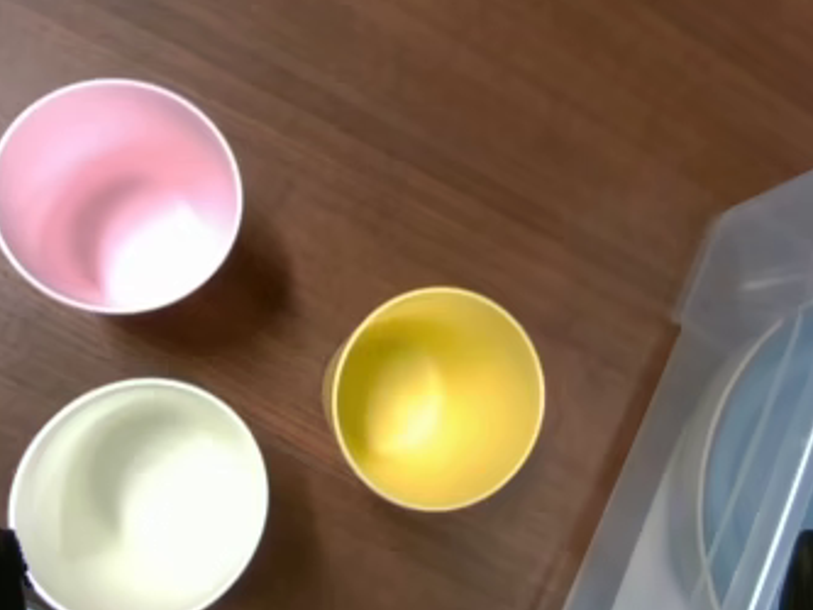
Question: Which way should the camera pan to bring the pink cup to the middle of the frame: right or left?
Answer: left

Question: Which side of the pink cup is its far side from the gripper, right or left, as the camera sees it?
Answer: left

